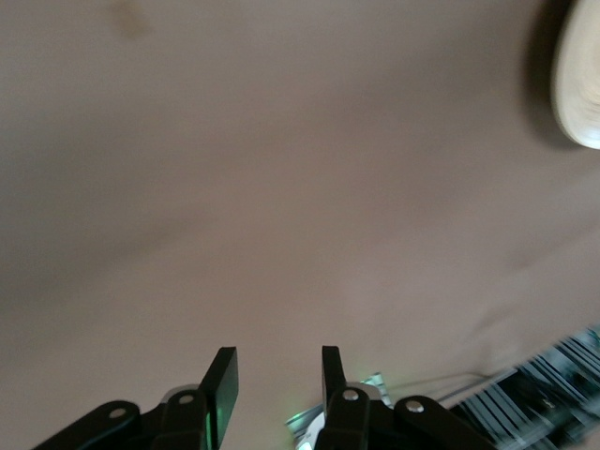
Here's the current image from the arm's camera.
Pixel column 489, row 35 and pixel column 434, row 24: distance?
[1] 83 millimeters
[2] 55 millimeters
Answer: 1
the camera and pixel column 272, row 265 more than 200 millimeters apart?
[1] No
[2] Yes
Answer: 2
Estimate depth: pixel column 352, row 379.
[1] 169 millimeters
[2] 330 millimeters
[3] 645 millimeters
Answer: 3
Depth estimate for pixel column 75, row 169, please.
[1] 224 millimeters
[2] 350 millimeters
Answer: 2
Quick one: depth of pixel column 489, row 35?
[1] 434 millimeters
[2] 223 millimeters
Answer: 1
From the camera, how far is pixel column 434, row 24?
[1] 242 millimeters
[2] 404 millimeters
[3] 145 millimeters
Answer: 2
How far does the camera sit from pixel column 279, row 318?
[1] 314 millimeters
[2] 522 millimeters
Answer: 2
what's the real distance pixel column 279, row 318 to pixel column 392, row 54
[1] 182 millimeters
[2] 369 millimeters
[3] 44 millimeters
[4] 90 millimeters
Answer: 2
